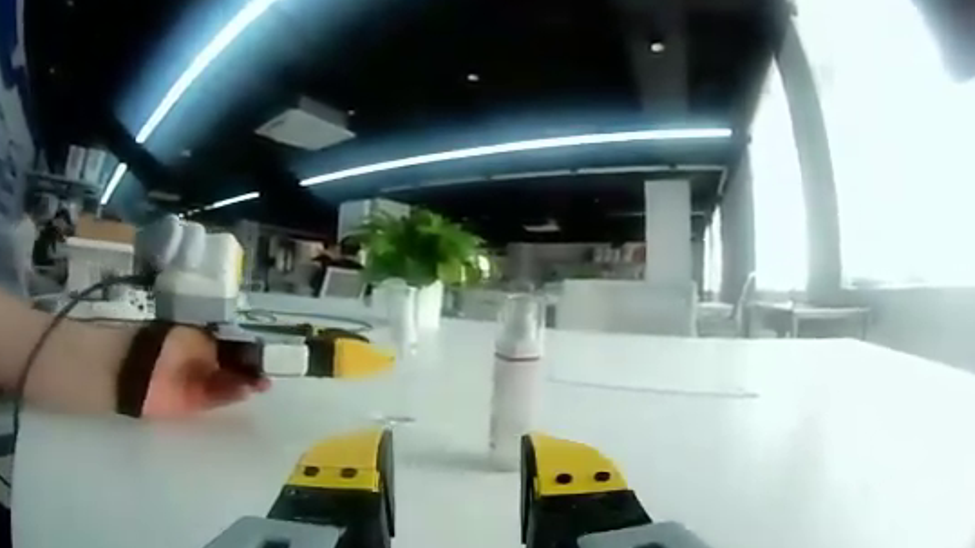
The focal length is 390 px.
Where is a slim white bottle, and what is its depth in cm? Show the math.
Pixel: (520, 321)
Endpoints: (492, 380), (539, 383)
Span in pixels = sqrt((539 - 492)^2 + (383 - 380)^2) = 47 px
Real span ≈ 3.1 cm
Distance = focal length * real span / span in pixels = 390 * 3.1 / 47 = 25.7 cm
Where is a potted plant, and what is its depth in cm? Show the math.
Pixel: (424, 250)
Endpoints: (380, 214), (449, 283)
Span in pixels = sqrt((449 - 380)^2 + (283 - 214)^2) = 98 px
Real span ≈ 25.1 cm
Distance = focal length * real span / span in pixels = 390 * 25.1 / 98 = 99.9 cm
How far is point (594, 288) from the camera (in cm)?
122.9
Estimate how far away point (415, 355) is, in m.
0.636
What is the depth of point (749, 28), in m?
1.954
